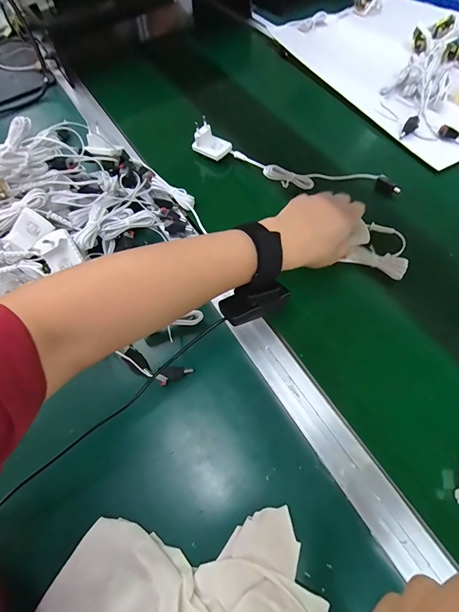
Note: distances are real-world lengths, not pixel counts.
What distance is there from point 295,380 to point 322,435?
6.2 cm

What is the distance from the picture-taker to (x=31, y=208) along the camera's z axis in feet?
1.325

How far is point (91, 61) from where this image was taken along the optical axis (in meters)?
0.764

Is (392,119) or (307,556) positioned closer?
(307,556)

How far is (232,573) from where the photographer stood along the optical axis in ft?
0.916

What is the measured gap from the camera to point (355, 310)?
0.491 m

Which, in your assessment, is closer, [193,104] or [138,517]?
[138,517]

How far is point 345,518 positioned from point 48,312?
30.3 cm

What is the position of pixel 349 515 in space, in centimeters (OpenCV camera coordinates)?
(10.8, 18.7, 29.6)

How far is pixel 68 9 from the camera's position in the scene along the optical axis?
67.1 cm

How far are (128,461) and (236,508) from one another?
0.115m

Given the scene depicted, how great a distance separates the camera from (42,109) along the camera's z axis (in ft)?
2.288

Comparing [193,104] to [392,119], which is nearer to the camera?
[392,119]

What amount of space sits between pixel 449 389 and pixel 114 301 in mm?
441

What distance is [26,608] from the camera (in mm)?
276

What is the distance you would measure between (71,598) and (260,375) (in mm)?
245

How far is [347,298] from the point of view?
490 mm

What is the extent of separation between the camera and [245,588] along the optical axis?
272 mm

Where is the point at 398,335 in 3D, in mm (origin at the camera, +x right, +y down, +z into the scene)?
(245, 43, 479)

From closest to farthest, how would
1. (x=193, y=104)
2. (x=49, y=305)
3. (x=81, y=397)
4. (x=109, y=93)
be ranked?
(x=49, y=305) → (x=81, y=397) → (x=109, y=93) → (x=193, y=104)

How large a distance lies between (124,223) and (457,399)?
1.636ft

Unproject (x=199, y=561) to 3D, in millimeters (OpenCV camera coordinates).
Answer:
(-26, 222, 288)

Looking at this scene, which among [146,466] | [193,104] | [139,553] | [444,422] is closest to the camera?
[139,553]
